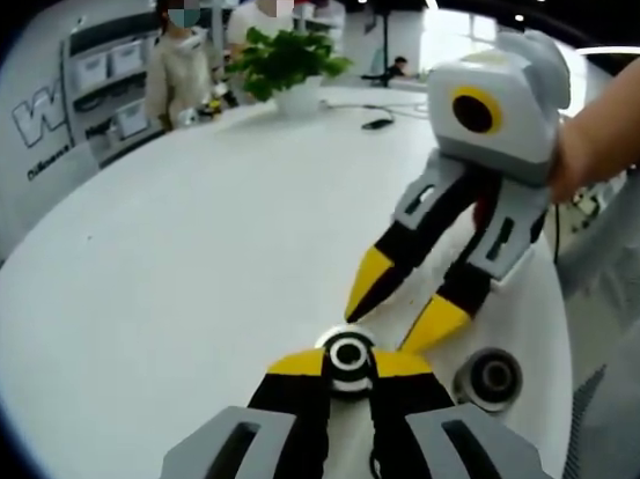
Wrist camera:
### From where this photo was taken, how far away is point [462, 396]? Tell me briefly.
Estimated at 97 millimetres.

### Depth of the small metal wheel at pixel [350, 353] from the viewer? Tell me briefly.
122 millimetres.

### Of the two, point [248, 144] and point [139, 231], which one is farther back? Answer in a sentence.
That's point [248, 144].

### From where this photo was taken, how far away is point [483, 326]? Answer in a sentence.
That's 137 millimetres.

### what's the real distance point [152, 329] to the small metal wheel at pixel [350, 353]
Tell me briefly.
Best guess: 155 millimetres.

### In the actual world, point [139, 231] is how far from point [166, 409]? Answer in a sentence.
I'd say 240 millimetres.

### What margin of depth does point [178, 329] have over point [166, 409]? Tell me briefly.
By about 49 millimetres.

